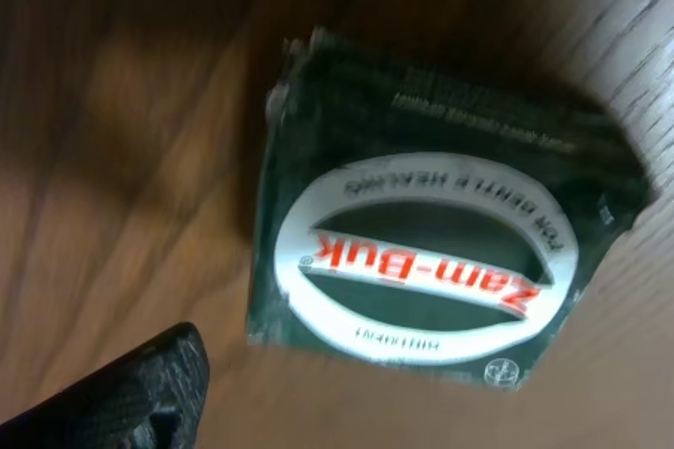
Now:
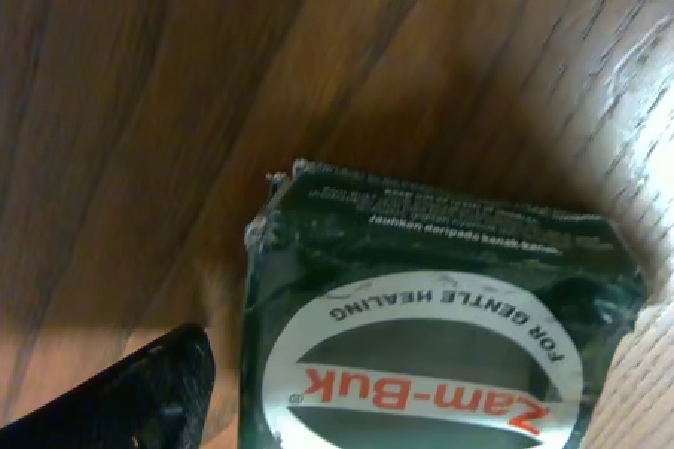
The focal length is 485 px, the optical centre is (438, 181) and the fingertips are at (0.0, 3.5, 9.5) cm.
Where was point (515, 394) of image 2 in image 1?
[511, 275]
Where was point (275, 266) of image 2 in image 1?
[295, 135]
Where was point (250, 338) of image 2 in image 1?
[268, 199]
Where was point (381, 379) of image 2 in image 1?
[388, 251]
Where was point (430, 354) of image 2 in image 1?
[437, 232]
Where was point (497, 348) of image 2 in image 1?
[501, 233]
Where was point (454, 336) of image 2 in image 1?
[462, 218]
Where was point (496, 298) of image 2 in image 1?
[508, 186]
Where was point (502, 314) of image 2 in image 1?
[511, 202]
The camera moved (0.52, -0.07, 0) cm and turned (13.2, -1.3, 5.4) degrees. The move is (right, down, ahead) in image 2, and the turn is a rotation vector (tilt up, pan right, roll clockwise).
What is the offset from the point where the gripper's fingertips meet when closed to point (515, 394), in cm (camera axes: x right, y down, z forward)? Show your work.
Same point in image 1: (511, 275)
Lens distortion: small
Without the rotation = (511, 275) rotated by (-13.2, 1.3, -5.4) degrees = (543, 390)
Parallax in x = 543 − 515 = 28 px
Pixels from centre = 543 − 438 = 105 px
Depth = (focal length × move right − pixels from centre × move ahead) / parallax = (485 × 0.52 − 105 × 0) / 28 = (252.2 − 0) / 28 = 252.2 / 28 = 9.0 cm
Right of the camera = (x − centre x) × depth / focal length = (515 − 438) × 9.0 / 485 = 1.4 cm
Down from the camera = (y − centre y) × depth / focal length = (394 − 181) × 9.0 / 485 = 4.0 cm
Offset = (right, down, depth) − fingertips = (1.4, 4.0, 9.0) − (0.0, 3.5, 9.5) = (1.4, 0.5, -0.5) cm
Between the fingers? yes
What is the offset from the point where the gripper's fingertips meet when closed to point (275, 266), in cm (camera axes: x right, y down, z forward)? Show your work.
Same point in image 1: (295, 135)
Lens distortion: small
Without the rotation = (295, 135) rotated by (-13.2, 1.3, -5.4) degrees = (307, 260)
Parallax in x = 307 − 275 = 32 px
Pixels from centre = 307 − 438 = -131 px
Depth = (focal length × move right − pixels from centre × move ahead) / parallax = (485 × 0.52 − (-131) × 0) / 32 = (252.2 − 0) / 32 = 252.2 / 32 = 7.9 cm
Right of the camera = (x − centre x) × depth / focal length = (275 − 438) × 7.9 / 485 = -2.7 cm
Down from the camera = (y − centre y) × depth / focal length = (266 − 181) × 7.9 / 485 = 1.4 cm
Offset = (right, down, depth) − fingertips = (-2.7, 1.4, 7.9) − (0.0, 3.5, 9.5) = (-2.7, -2.1, -1.6) cm
Between the fingers? no
